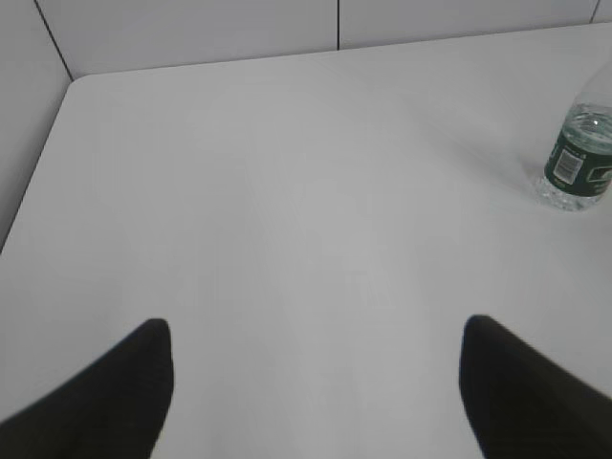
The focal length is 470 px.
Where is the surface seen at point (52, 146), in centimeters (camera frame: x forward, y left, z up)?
(58.0, 31.1, 8.2)

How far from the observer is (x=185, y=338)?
388 millimetres

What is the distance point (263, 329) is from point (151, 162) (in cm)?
26.6

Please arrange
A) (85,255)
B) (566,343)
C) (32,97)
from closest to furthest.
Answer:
1. (566,343)
2. (85,255)
3. (32,97)

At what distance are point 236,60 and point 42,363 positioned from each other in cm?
48.2

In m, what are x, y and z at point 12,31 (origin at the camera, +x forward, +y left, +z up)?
(0.558, 0.345, 0.215)

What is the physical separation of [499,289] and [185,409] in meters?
0.27

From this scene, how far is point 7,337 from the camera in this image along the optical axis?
1.312 ft

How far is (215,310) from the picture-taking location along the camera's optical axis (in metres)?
0.41

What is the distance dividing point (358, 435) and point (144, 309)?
20.6 cm

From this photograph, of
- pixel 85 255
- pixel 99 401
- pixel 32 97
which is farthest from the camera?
pixel 32 97

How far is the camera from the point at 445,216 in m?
0.47

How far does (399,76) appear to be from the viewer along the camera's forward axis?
647 millimetres

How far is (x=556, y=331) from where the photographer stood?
0.38 m

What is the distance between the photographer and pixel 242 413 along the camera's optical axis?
343 mm

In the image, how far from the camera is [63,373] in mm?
374

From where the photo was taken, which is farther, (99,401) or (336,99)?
(336,99)

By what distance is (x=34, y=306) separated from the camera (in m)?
0.42

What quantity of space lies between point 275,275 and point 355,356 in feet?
0.34

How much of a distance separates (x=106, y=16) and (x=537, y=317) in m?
0.63

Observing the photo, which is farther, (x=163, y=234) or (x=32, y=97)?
(x=32, y=97)

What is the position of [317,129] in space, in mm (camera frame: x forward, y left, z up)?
(575, -15, 103)

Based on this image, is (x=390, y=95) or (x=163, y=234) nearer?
(x=163, y=234)
